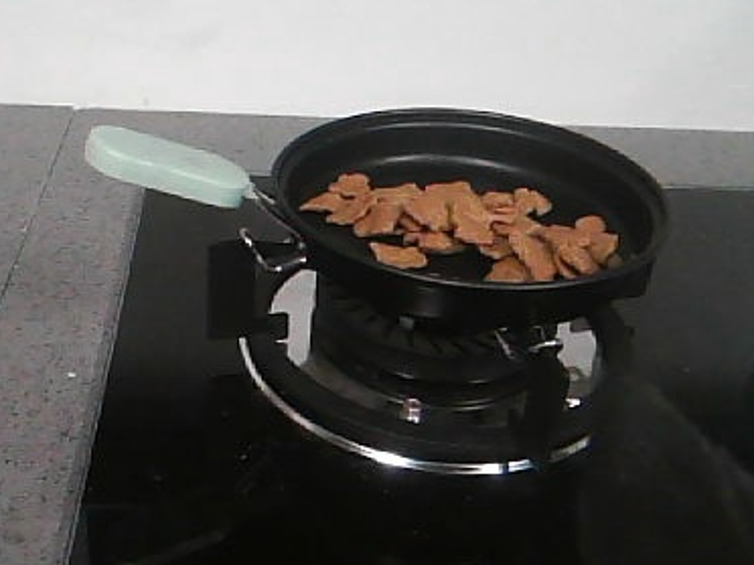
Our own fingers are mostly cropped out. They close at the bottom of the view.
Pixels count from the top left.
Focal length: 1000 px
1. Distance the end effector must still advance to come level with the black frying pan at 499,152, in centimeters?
37.5 cm
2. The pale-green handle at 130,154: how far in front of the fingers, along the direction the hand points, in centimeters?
26.1 cm
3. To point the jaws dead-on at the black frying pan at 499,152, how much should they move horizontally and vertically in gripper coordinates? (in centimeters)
11.8 cm to the right / 5.2 cm down
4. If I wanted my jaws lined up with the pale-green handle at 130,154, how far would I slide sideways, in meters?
0.047 m to the left
